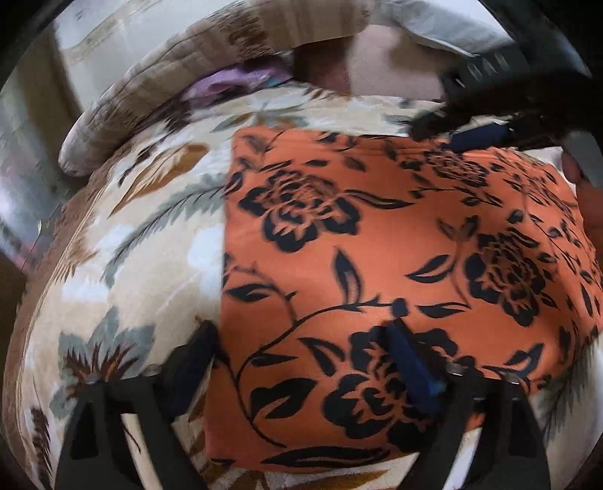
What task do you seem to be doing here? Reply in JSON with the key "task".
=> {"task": "handling or folding a piece of cloth on a bed"}
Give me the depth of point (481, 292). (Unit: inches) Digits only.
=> 4.1
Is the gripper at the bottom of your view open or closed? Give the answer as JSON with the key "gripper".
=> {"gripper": "open"}
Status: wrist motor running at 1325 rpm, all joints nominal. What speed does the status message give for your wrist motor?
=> The wrist motor is running at 1325 rpm.
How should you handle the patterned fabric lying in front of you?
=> Pinch an edge and lift gently.
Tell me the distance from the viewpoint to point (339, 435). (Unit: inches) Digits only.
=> 2.8
